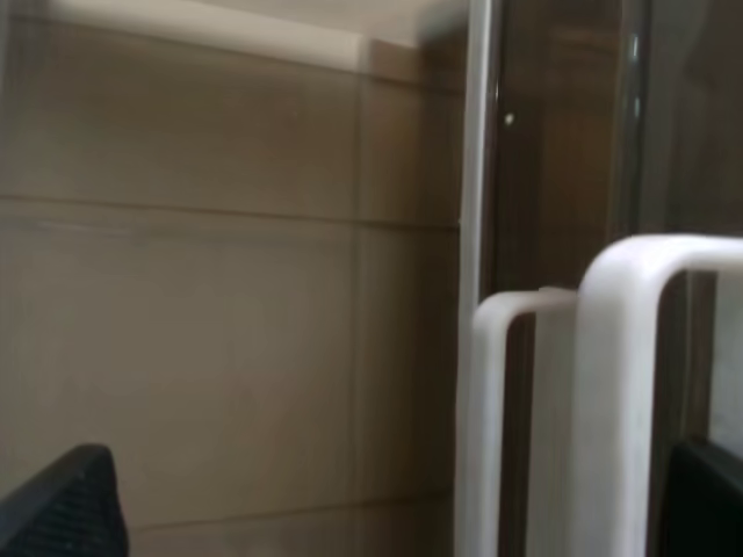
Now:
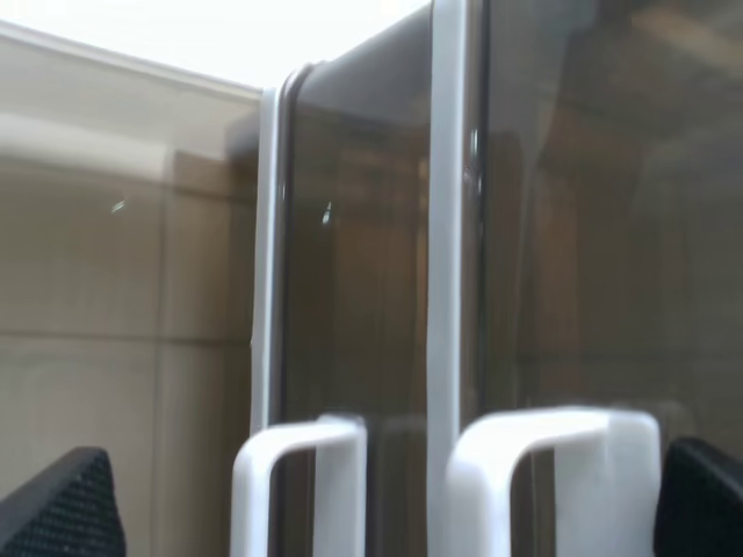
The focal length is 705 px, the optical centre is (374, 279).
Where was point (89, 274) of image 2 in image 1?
[297, 162]
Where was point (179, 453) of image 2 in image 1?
[376, 329]
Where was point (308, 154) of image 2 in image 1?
[517, 29]
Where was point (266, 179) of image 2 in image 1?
[472, 58]
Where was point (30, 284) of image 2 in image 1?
[248, 171]
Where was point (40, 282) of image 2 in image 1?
[256, 169]
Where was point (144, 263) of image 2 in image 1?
[343, 152]
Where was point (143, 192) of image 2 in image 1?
[341, 81]
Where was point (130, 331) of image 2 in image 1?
[332, 216]
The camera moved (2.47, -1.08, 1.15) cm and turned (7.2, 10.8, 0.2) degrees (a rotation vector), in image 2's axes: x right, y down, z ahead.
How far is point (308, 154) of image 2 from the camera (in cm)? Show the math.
Same point in image 1: (517, 29)
Lens distortion: small
With the camera's turn undone = (517, 29) rotated by (-7.2, -10.8, -0.2) degrees = (379, 129)
Disparity in x = 379 − 308 = 71 px
Pixels from centre = 379 − 374 = 5 px
Depth = (focal length × move right − pixels from centre × move ahead) / disparity = (705 × 2.47 − 5 × 1.15) / 71 = (1741.35 − 5.75) / 71 = 1735.6 / 71 = 24.4 cm
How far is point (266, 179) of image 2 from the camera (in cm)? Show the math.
Same point in image 1: (472, 58)
Lens distortion: small
With the camera's turn undone = (472, 58) rotated by (-7.2, -10.8, -0.2) degrees = (337, 154)
Disparity in x = 337 − 266 = 71 px
Pixels from centre = 337 − 374 = -37 px
Depth = (focal length × move right − pixels from centre × move ahead) / disparity = (705 × 2.47 − (-37) × 1.15) / 71 = (1741.35 − (-42.55)) / 71 = 1783.9 / 71 = 25.1 cm
